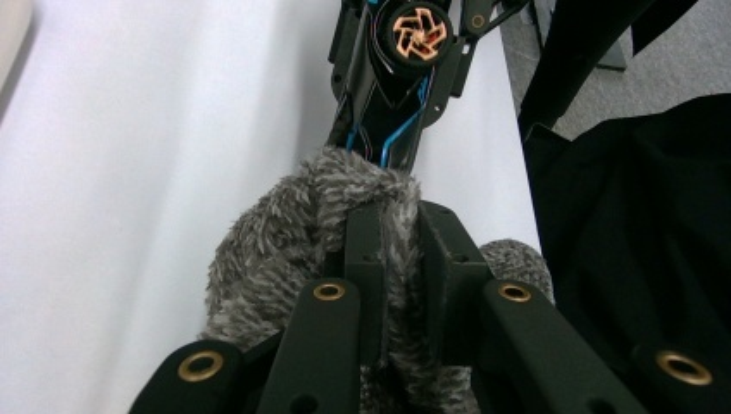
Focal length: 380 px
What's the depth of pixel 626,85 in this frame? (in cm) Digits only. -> 119.9
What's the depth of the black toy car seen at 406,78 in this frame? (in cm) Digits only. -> 13.9
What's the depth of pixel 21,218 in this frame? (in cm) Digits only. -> 18.1
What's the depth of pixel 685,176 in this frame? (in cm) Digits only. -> 27.6
